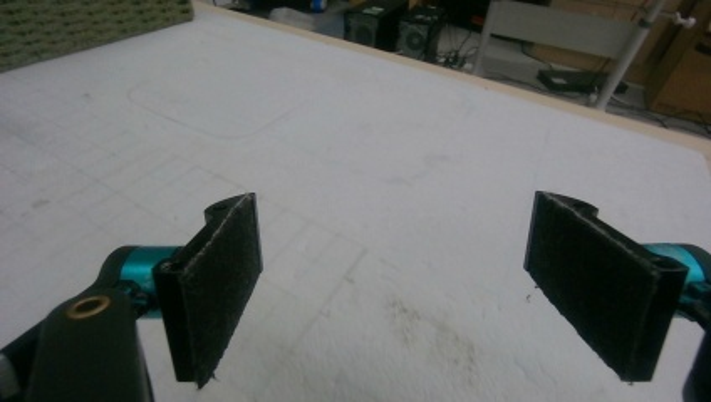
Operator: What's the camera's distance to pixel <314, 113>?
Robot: Depth: 12.7 inches.
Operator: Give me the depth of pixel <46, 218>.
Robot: Its depth is about 8.3 inches.
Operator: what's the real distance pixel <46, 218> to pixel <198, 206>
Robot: That's roughly 3.3 inches.
